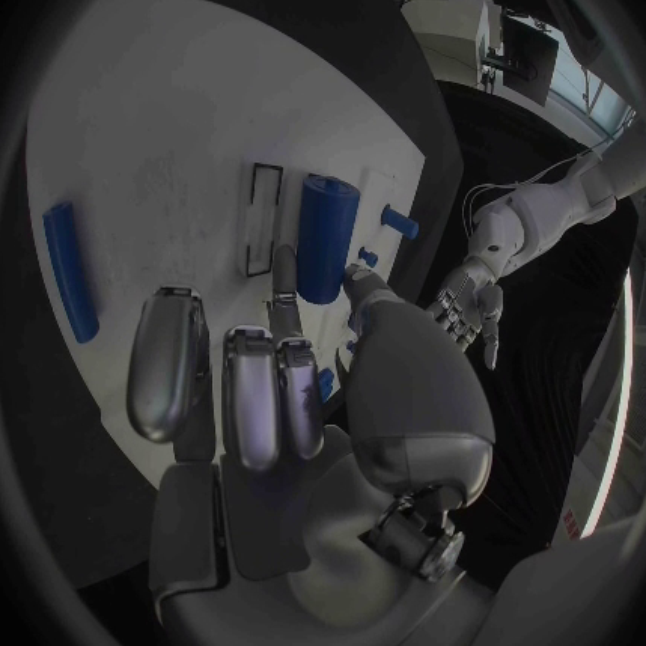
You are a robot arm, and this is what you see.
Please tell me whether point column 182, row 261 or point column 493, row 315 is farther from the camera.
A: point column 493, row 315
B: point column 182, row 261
A
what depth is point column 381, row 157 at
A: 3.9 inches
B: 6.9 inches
B
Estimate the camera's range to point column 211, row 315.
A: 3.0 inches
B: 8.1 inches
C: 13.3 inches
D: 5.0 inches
D
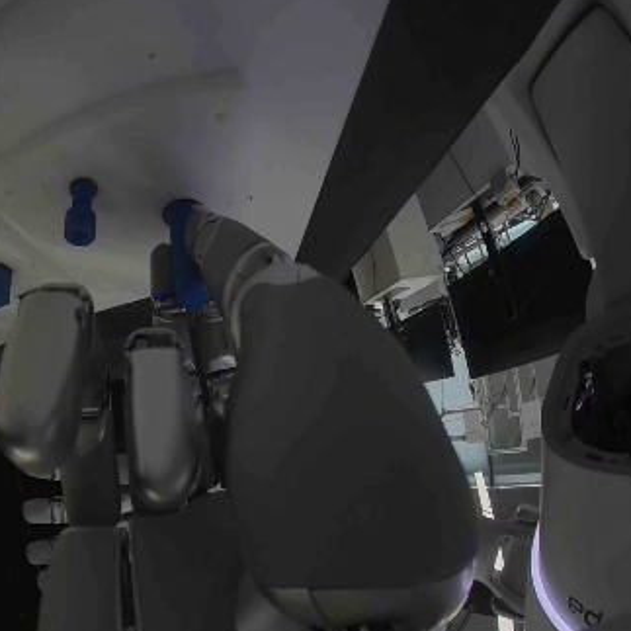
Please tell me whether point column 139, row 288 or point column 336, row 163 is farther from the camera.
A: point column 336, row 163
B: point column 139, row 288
B
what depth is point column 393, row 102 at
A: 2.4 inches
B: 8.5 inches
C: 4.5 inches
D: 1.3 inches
C
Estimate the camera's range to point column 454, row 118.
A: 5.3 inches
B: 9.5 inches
A
